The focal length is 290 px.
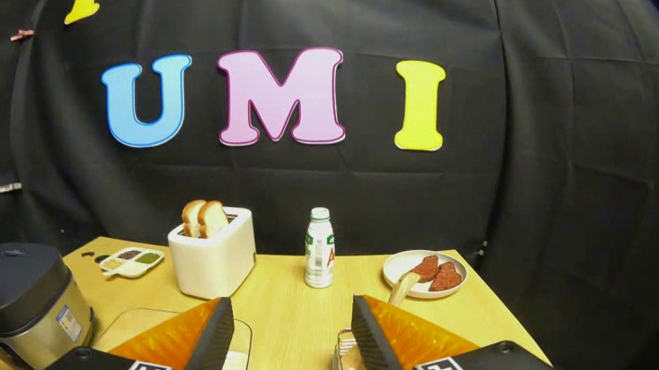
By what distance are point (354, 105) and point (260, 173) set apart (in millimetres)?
349

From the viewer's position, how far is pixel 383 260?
0.735 meters

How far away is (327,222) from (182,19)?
80.4 cm

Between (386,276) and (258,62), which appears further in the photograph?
(258,62)

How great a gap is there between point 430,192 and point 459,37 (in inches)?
23.98

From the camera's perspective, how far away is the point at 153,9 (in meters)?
0.621

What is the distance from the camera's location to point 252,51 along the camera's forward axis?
0.714 metres

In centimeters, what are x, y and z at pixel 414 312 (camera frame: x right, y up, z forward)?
(17.7, -28.7, 50.1)

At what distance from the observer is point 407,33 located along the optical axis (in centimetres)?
75.7

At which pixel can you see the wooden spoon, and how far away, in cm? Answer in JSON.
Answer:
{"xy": [401, 286], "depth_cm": 35.2}

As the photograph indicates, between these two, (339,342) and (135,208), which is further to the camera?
(135,208)

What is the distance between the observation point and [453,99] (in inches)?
32.12

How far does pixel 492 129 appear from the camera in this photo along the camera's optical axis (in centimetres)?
85.4

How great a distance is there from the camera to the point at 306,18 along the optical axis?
71.2 cm

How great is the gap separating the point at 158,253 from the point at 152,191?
0.229 meters

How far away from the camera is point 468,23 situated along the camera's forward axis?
0.769m

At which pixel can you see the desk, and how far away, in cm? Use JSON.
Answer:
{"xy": [289, 311], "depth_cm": 51.4}

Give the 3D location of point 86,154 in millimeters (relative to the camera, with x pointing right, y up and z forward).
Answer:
(-766, 104, 653)

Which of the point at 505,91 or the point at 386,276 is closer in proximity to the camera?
the point at 386,276
